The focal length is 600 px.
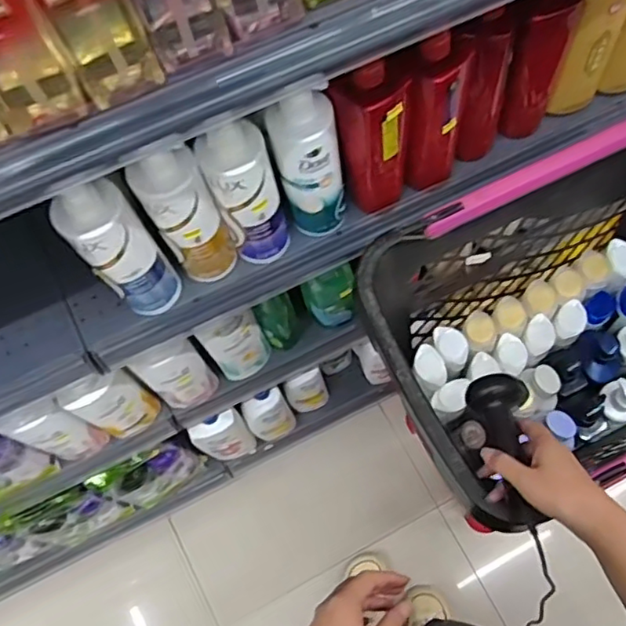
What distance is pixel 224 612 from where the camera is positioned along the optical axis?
1360mm

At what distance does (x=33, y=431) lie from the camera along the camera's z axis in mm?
970

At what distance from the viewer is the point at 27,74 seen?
1.698 ft

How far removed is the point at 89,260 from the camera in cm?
71.6

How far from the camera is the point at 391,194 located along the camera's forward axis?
0.847m

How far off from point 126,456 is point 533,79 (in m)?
0.918

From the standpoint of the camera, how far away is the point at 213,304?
2.840 feet

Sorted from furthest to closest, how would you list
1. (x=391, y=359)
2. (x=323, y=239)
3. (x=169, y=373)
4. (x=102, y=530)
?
(x=102, y=530) → (x=169, y=373) → (x=323, y=239) → (x=391, y=359)

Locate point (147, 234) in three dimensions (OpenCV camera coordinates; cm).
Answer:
(-18.7, -8.4, 75.3)

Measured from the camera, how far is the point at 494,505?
586mm

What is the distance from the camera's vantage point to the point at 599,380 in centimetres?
87.3

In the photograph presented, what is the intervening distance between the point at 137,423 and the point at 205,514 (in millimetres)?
468

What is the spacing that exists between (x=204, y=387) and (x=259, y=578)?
58.2 cm

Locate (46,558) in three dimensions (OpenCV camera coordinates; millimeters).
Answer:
(-590, 555, 1367)

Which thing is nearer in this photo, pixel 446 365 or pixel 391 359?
pixel 391 359

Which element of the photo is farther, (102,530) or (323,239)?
(102,530)

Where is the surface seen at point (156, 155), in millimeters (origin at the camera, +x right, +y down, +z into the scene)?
(-154, -153, 671)

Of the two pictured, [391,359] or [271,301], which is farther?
[271,301]

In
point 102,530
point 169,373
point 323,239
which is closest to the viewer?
point 323,239

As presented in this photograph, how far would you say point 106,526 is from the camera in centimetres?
132.7

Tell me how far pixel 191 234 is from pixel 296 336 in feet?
1.425

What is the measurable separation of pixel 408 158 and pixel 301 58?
0.816 feet

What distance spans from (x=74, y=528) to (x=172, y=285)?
711 mm
